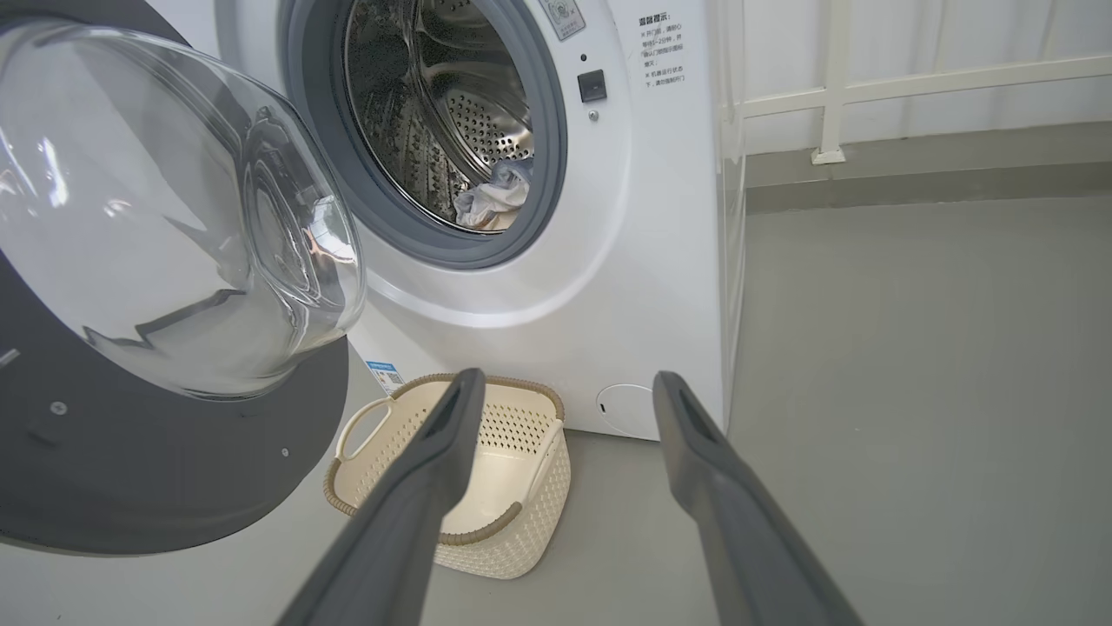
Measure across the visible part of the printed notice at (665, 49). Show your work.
True size ≈ 2.9 cm
Endpoints: (640, 51), (683, 49)
Size in the image = √((683 - 640)² + (51 - 49)²) = 43 px
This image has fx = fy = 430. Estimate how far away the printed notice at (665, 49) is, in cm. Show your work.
Depth = focal length · true size / size in the image = 430 · 2.9 / 43 = 29.0 cm
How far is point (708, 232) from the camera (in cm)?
36.1
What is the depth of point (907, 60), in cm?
84.0
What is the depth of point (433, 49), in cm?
65.5
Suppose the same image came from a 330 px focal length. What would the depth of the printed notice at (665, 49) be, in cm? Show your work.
Depth = focal length · true size / size in the image = 330 · 2.9 / 43 = 22.3 cm
